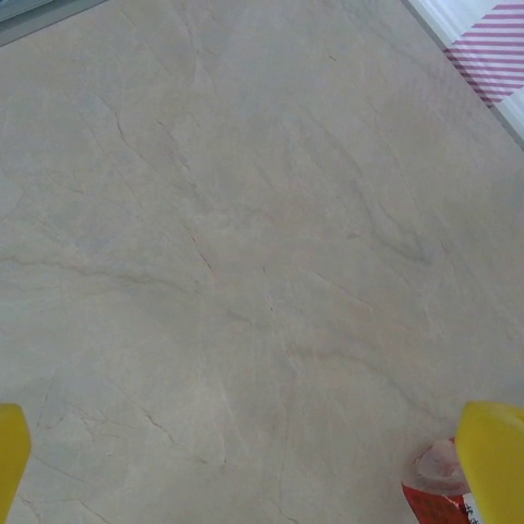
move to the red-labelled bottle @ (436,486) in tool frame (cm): right: 13; down: 17; forward: 11
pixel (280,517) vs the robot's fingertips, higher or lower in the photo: lower
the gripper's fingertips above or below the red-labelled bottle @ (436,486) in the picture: above
